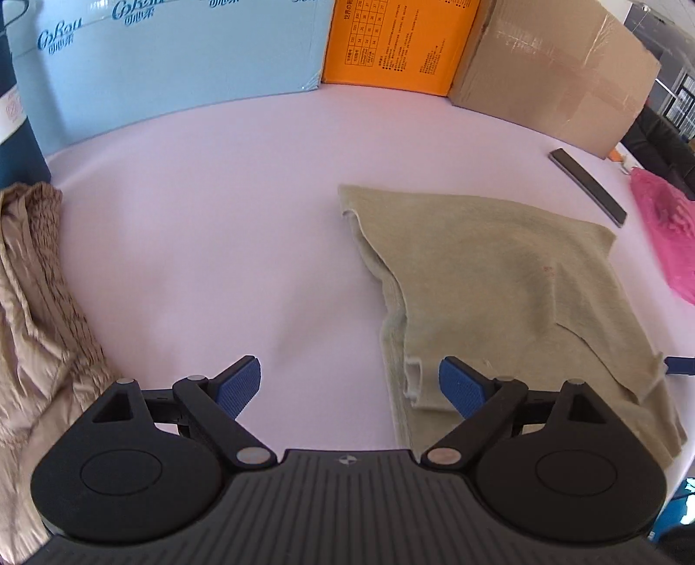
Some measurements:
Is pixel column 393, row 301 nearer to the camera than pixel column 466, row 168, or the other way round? Looks like pixel column 393, row 301.
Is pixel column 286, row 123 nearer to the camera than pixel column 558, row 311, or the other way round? Looks like pixel column 558, row 311.
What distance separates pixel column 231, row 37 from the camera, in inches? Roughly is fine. Estimated at 10in.
